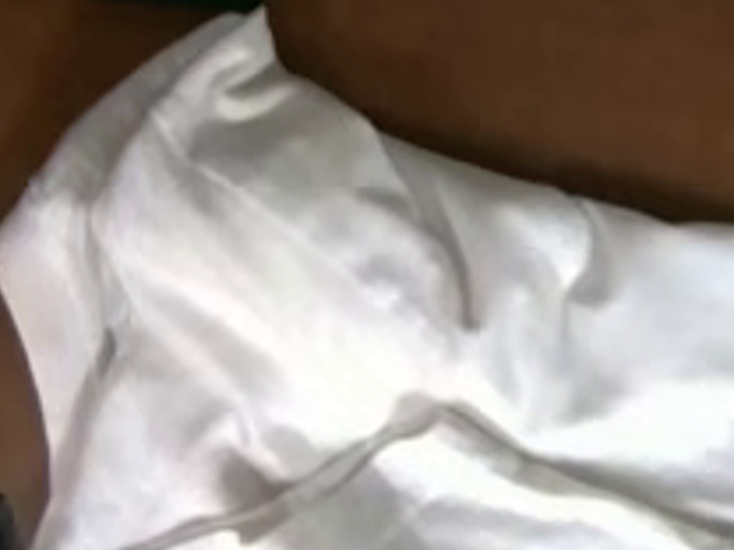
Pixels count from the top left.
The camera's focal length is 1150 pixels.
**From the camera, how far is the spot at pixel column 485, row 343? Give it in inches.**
12.5

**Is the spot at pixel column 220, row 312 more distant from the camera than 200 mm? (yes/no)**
yes

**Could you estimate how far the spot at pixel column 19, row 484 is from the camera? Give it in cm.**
35.7

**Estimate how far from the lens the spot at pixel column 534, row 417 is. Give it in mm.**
325

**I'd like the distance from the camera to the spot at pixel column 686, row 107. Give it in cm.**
32.5

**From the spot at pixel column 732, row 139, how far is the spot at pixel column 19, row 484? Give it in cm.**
22.7

